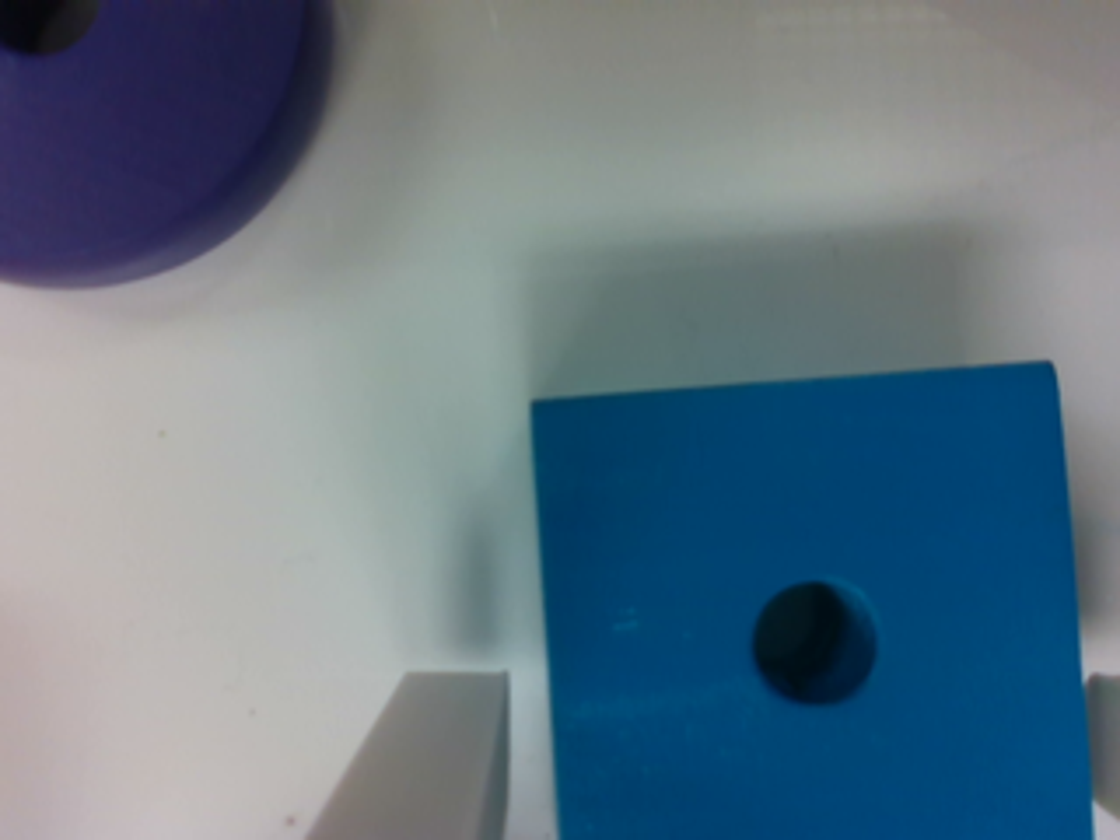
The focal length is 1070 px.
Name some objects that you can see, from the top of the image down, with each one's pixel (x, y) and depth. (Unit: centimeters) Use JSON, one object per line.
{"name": "purple round disc", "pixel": [127, 152], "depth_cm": 15.1}
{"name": "blue square block", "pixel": [845, 607], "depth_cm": 15.0}

